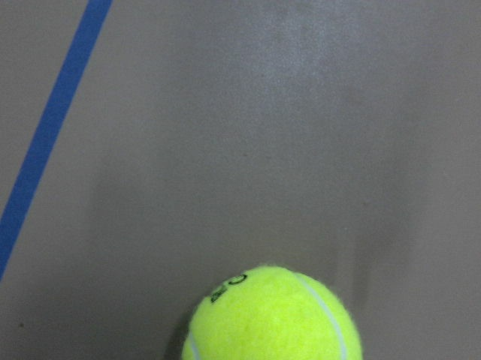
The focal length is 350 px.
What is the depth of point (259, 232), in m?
0.171
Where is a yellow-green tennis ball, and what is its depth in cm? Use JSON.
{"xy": [271, 313], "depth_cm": 11.9}
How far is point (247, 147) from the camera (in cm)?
17.0
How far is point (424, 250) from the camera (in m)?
0.179
